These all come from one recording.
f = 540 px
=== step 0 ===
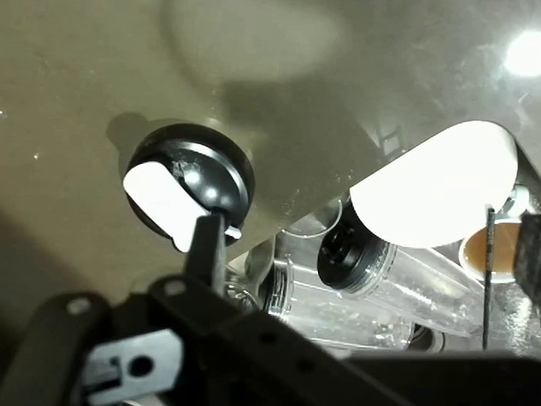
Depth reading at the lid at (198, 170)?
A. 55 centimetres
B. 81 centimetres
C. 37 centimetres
C. 37 centimetres
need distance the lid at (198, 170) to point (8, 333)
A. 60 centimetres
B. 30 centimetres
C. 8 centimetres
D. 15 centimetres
B. 30 centimetres
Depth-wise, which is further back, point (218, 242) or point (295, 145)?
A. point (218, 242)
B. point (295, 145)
B. point (295, 145)
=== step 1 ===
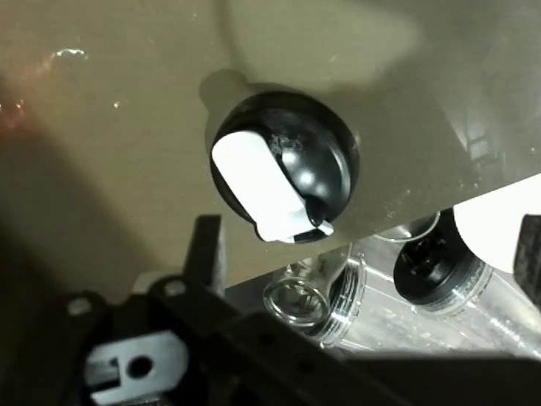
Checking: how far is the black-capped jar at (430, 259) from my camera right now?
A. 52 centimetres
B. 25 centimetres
A. 52 centimetres
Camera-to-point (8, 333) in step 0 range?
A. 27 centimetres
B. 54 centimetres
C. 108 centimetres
B. 54 centimetres
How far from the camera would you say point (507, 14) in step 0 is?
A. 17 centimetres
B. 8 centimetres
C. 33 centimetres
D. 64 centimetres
C. 33 centimetres
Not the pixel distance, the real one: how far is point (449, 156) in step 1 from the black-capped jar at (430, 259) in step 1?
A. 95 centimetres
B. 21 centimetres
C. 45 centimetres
B. 21 centimetres
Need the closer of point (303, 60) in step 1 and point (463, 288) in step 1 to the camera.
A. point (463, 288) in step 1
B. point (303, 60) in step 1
B. point (303, 60) in step 1
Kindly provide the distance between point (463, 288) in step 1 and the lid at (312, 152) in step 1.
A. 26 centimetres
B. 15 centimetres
A. 26 centimetres
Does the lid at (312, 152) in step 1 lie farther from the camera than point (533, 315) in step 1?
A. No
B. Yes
A. No
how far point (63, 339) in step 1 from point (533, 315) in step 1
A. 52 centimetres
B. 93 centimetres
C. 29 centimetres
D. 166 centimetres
A. 52 centimetres
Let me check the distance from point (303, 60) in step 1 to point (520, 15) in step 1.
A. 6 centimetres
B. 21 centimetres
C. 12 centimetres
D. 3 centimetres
C. 12 centimetres
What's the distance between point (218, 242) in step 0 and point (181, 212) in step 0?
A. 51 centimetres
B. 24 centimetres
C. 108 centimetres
B. 24 centimetres
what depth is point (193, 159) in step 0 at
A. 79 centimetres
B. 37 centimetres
B. 37 centimetres
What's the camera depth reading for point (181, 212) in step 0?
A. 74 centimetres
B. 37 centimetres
B. 37 centimetres
